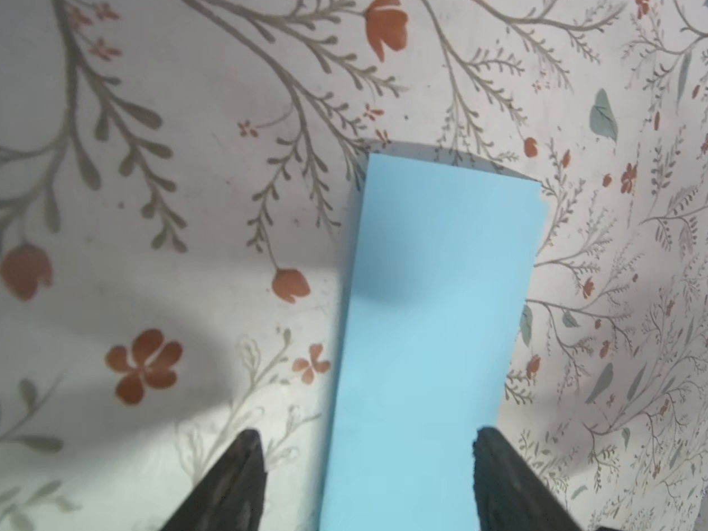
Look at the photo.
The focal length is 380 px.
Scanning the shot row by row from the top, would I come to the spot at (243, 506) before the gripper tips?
No

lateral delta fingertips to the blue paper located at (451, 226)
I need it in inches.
Right by 1.1 in

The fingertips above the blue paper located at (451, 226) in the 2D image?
No

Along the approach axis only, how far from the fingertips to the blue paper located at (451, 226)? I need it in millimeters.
58 mm

